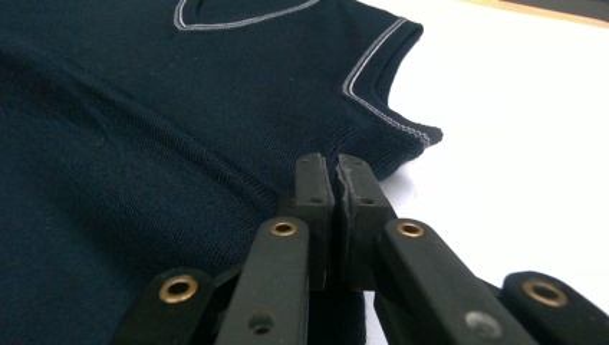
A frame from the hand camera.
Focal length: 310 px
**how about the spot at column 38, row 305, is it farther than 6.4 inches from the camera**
No

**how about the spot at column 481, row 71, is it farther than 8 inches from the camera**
Yes

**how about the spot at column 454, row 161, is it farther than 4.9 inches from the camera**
Yes

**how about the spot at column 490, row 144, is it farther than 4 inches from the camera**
Yes

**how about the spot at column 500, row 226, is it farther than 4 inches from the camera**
Yes

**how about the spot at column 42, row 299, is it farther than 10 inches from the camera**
No

